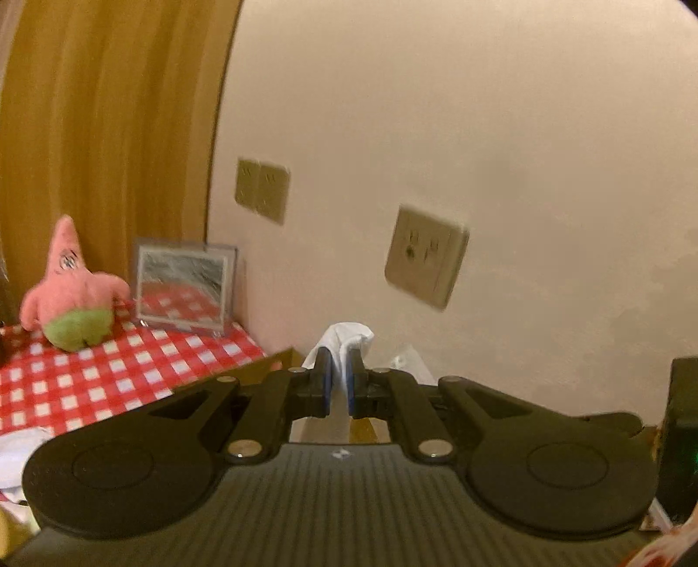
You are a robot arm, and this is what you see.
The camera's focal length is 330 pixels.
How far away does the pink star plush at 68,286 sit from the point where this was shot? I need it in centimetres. It's 41.9 centimetres away.
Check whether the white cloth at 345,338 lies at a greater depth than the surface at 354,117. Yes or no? No.
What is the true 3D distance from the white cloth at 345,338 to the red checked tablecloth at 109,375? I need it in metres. 0.506 metres or so.
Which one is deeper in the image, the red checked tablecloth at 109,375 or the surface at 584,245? The red checked tablecloth at 109,375, it's more distant.
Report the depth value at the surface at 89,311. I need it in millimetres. It's 446 millimetres away.
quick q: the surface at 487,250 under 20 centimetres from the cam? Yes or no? No.
